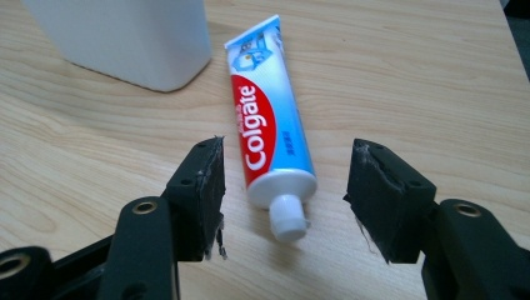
How far away from the viewer does the toothpaste tube at (280,178) sit, in centimetres?
13.1 cm

Is the toothpaste tube at (280,178) small enough across to fit a 2 cm opening?
no

